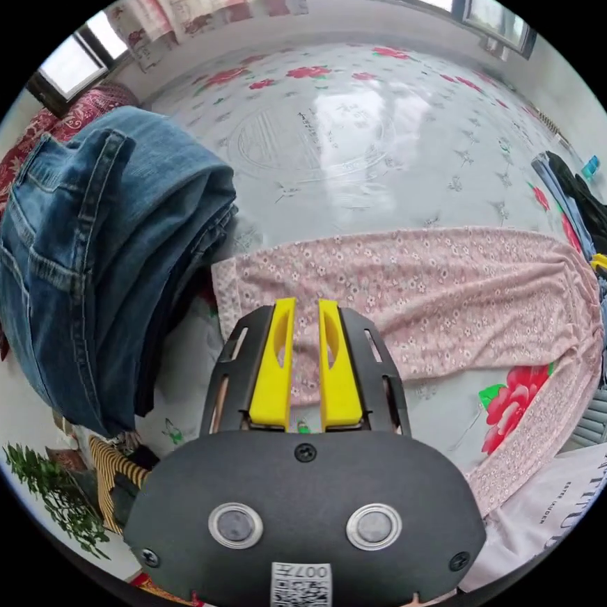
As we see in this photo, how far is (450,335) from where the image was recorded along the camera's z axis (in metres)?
0.25

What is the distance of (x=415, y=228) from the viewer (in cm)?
27.5

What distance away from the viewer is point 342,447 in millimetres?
48

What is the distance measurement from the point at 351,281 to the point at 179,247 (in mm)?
221

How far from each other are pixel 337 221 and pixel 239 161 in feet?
0.82

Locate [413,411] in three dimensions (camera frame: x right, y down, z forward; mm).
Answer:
(164, 162, 239)

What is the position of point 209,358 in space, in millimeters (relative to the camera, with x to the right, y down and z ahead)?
(-148, 86, 280)

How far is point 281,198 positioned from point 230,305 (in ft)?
0.64

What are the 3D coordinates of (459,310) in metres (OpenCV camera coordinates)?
(0.244, 0.011, 0.248)

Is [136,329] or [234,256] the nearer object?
[136,329]

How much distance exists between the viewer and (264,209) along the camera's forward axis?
30.5 cm

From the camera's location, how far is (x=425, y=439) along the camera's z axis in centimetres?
23.0

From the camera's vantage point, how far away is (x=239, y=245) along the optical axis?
0.30m

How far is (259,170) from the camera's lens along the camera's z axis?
32.0 centimetres

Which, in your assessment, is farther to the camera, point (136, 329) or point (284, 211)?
point (284, 211)

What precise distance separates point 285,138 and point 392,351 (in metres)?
0.46

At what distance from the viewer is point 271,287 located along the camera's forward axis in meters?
0.28

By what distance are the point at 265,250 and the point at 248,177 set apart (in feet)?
0.56

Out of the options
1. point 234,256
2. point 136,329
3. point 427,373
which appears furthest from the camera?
point 234,256

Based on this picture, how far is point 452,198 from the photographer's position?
27.5cm

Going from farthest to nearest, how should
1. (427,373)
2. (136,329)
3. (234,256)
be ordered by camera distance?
(234,256)
(427,373)
(136,329)

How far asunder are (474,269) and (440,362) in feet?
0.56

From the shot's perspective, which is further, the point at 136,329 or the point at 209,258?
the point at 209,258
